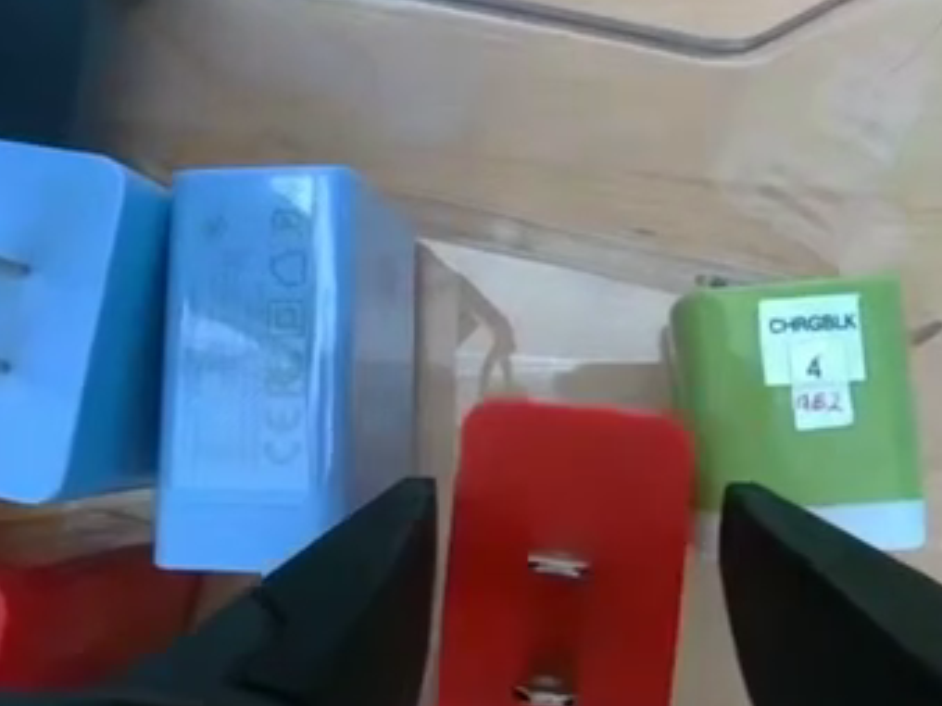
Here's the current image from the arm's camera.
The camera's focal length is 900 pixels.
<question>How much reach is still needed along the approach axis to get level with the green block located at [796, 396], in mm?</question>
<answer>roughly 19 mm</answer>
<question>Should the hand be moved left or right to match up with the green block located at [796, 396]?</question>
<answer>right</answer>
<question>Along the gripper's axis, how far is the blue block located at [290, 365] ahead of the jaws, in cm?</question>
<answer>roughly 1.6 cm</answer>
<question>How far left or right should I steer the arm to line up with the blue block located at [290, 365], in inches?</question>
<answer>1.5 in left</answer>
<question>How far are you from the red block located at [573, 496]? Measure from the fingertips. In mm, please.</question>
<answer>roughly 4 mm</answer>
